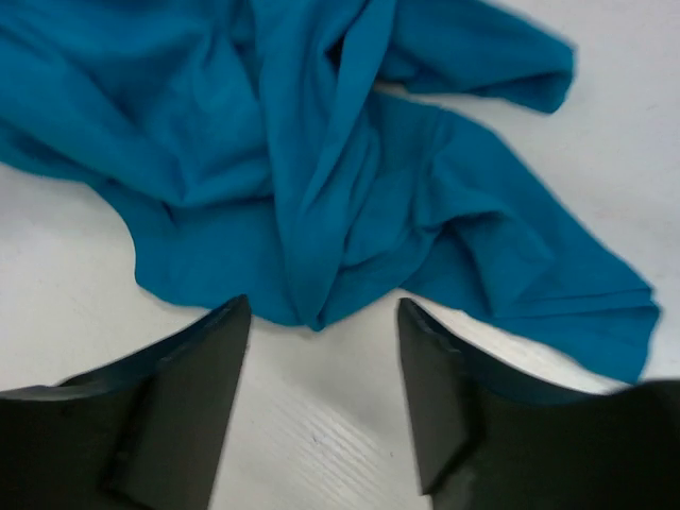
Question: How much more forward travel do the fingers need to be level with the cloth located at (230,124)?
Answer: 0.12 metres.

Question: Is the gripper more to the left than the cloth is? Write 1 for yes and 0 for no.
Answer: 0

